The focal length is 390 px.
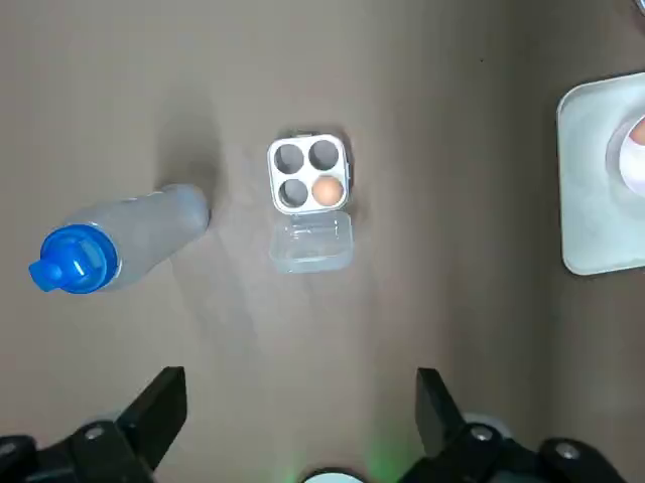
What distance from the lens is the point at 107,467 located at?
77mm

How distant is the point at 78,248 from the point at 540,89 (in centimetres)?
57.3

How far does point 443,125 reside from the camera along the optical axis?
0.530 m

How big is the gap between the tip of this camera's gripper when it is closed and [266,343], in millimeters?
488

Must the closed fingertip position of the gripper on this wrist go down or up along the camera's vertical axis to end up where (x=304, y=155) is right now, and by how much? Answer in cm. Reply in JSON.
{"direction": "up", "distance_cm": 17.2}

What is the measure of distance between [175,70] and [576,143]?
55.3cm

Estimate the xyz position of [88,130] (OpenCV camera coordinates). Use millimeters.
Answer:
(-334, -166, 549)

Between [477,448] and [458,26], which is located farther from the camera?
[458,26]

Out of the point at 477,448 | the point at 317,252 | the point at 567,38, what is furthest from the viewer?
the point at 567,38

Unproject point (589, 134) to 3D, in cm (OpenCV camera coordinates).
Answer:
(35.9, -15.3, 52.5)

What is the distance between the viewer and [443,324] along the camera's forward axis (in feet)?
1.985

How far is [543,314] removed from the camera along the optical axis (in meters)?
0.595

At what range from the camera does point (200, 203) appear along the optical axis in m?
0.549

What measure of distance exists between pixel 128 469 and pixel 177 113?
54.2 centimetres

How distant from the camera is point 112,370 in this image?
2.128 ft

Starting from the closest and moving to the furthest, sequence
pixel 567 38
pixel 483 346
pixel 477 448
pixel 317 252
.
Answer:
pixel 477 448 → pixel 317 252 → pixel 567 38 → pixel 483 346

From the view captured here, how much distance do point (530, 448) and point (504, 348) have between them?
0.650ft

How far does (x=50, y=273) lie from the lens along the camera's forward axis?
33.5 centimetres

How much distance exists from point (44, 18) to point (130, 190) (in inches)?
9.55

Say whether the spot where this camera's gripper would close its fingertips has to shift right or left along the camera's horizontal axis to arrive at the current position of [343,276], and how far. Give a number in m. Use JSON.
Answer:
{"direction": "right", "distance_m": 0.037}

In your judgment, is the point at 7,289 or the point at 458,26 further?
the point at 7,289

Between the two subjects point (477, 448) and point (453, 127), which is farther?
point (453, 127)

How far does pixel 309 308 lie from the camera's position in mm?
607

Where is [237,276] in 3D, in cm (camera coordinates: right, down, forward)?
(-13.2, 4.4, 59.7)

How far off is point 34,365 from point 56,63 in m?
0.481

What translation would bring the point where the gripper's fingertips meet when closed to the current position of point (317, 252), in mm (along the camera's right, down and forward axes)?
(1, -45, 297)

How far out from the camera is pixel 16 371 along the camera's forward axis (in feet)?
2.146
